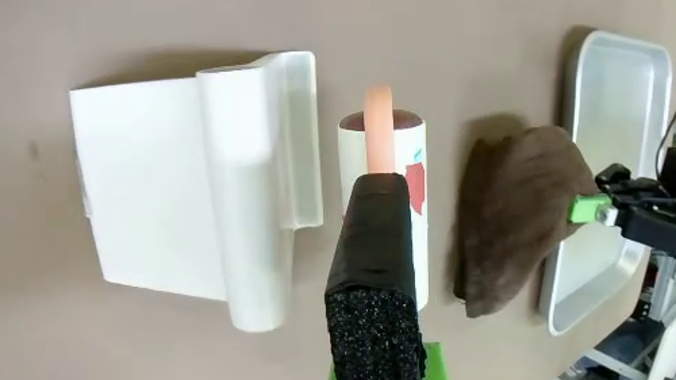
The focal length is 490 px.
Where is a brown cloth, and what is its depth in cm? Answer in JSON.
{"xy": [522, 181], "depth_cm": 37.8}
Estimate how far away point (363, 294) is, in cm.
10.1
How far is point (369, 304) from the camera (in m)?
0.102
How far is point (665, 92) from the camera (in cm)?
61.2
